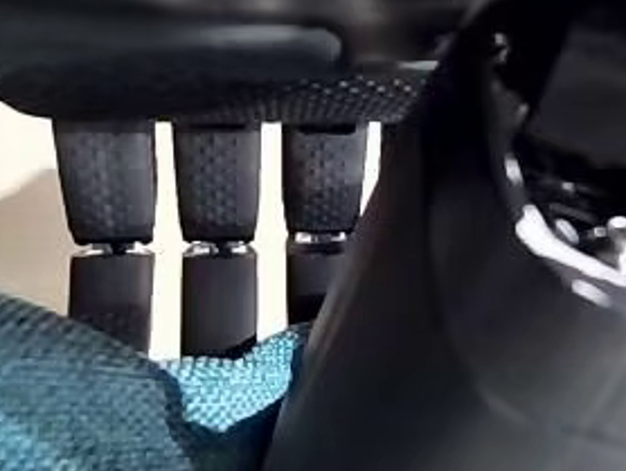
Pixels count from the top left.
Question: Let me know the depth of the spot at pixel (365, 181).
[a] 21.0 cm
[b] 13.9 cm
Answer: b

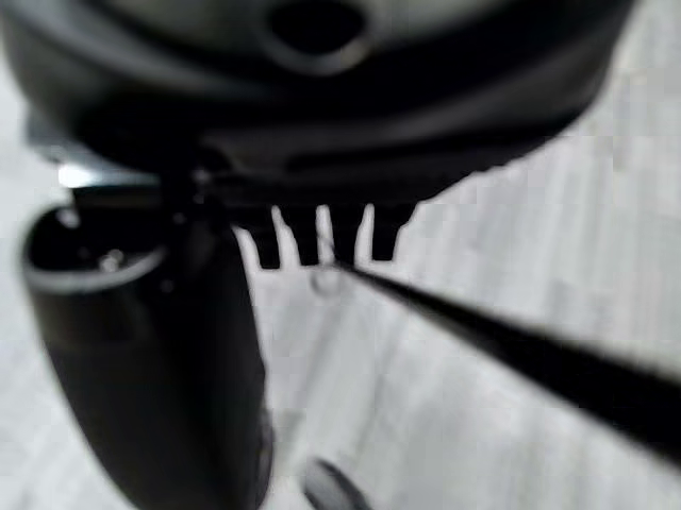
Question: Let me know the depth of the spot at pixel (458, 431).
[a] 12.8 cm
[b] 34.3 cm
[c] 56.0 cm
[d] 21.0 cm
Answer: c

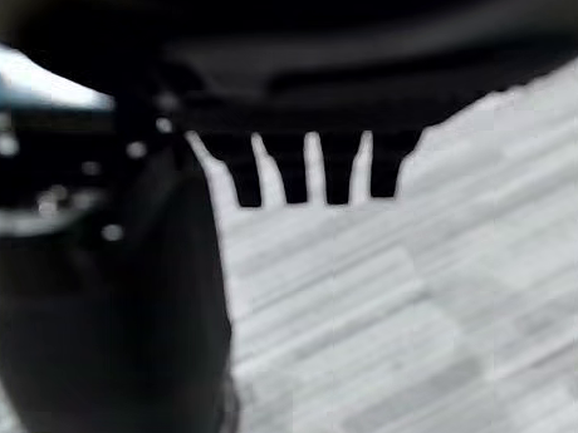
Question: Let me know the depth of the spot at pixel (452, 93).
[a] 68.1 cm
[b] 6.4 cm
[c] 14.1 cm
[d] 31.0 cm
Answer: b

